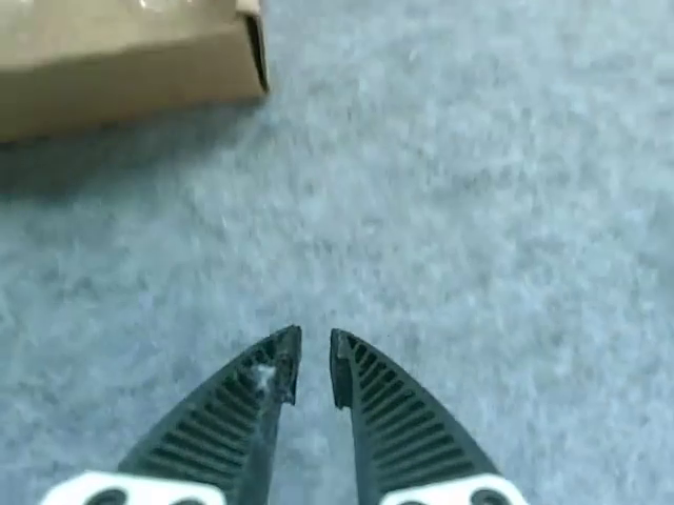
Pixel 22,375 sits 140 mm from the camera.
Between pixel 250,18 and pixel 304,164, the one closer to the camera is pixel 250,18.
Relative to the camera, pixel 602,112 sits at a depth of 165 mm.
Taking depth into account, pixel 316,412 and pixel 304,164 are 79 mm apart.
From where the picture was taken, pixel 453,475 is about 82 mm away.
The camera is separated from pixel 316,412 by 138 mm.
